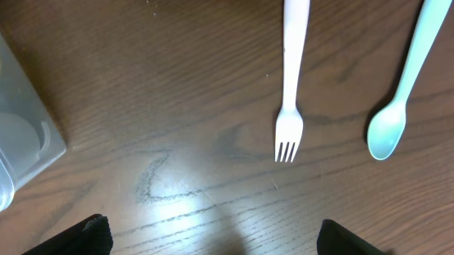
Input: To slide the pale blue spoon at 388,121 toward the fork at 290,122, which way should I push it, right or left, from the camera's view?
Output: Left.
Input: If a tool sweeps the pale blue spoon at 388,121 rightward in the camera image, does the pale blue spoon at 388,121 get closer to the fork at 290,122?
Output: No.
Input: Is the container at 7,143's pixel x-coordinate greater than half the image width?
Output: No.
